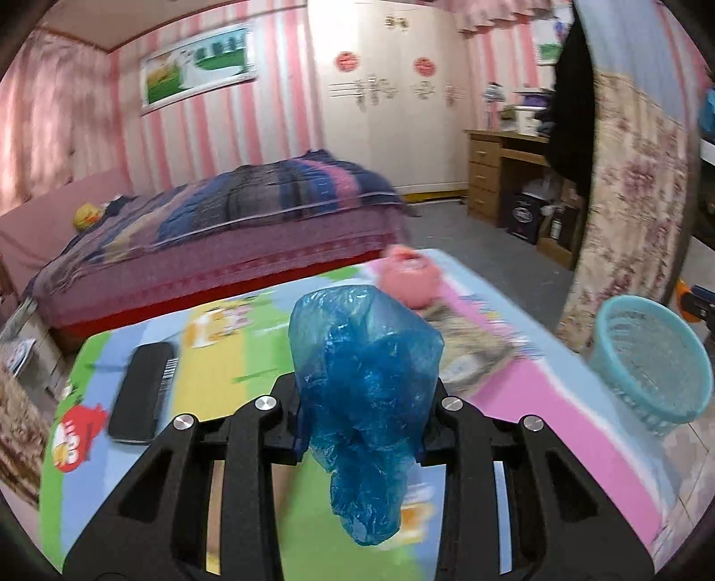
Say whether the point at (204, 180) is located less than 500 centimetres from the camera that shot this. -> Yes
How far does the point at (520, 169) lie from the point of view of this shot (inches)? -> Roughly 65.3 inches from the viewpoint.
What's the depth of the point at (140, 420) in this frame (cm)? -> About 20.0 centimetres from the camera.
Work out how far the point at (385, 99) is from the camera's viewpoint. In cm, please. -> Roughly 204.7 centimetres from the viewpoint.
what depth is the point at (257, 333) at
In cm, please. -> About 33.3 centimetres.
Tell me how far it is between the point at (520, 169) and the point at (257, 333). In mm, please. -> Roughly 2090 millimetres.
